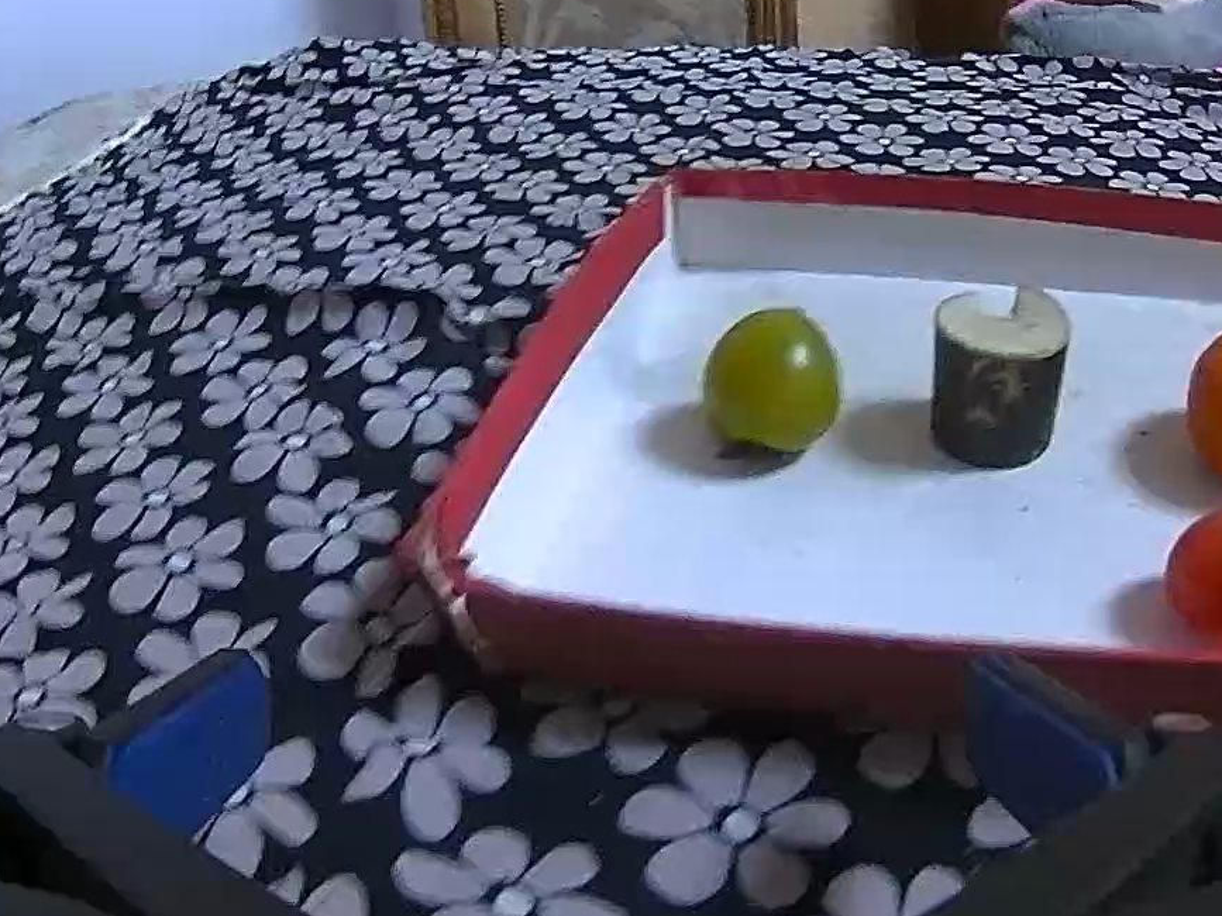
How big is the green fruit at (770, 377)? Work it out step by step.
True size ≈ 3.4 cm
Endpoints: (770, 309), (770, 448)
Size in pixels = 448 − 309 = 139 px
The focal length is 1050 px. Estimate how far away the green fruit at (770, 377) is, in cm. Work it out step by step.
Distance from the camera = focal length × true size ÷ size in pixels = 1050 × 3.4 ÷ 139 = 25.7 cm
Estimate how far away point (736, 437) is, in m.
0.254
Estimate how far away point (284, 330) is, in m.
0.345
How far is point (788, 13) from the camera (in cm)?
107.5
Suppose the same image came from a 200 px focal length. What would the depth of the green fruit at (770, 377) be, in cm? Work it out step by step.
Distance from the camera = focal length × true size ÷ size in pixels = 200 × 3.4 ÷ 139 = 4.9 cm
